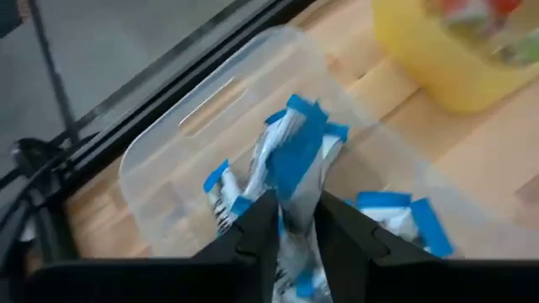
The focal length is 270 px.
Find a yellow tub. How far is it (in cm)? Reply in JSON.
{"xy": [466, 82], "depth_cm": 16.0}
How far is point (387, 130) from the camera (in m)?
0.21
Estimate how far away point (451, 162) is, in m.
0.19
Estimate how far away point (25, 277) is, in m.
0.24
